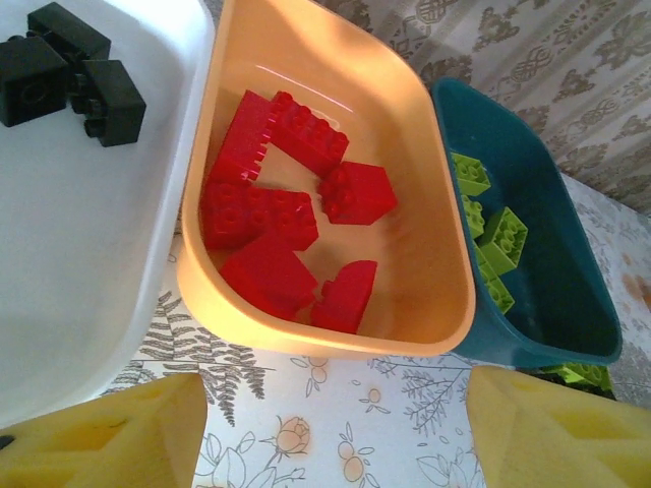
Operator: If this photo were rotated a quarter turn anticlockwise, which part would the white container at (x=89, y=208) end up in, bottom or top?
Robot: bottom
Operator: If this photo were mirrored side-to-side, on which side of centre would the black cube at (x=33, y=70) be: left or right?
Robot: right
